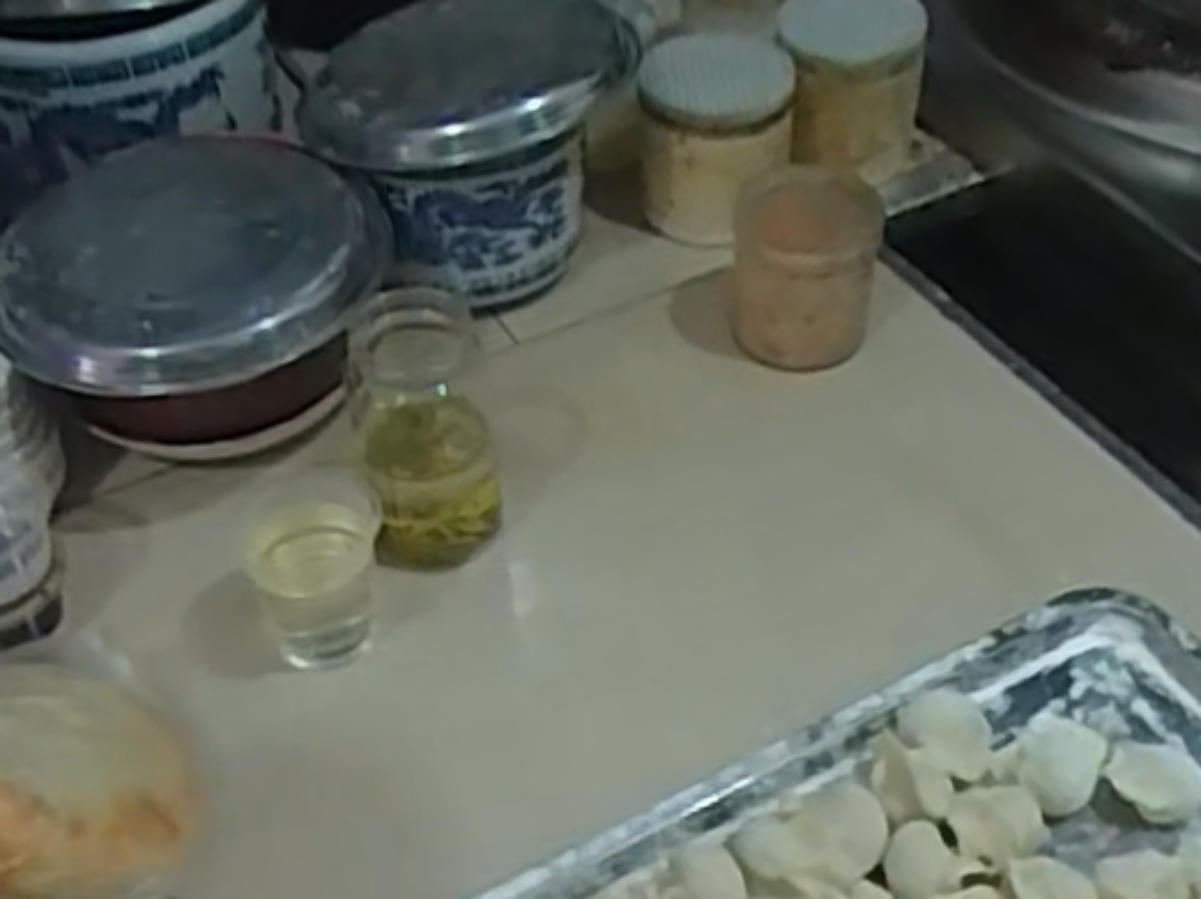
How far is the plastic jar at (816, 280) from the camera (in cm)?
85.0
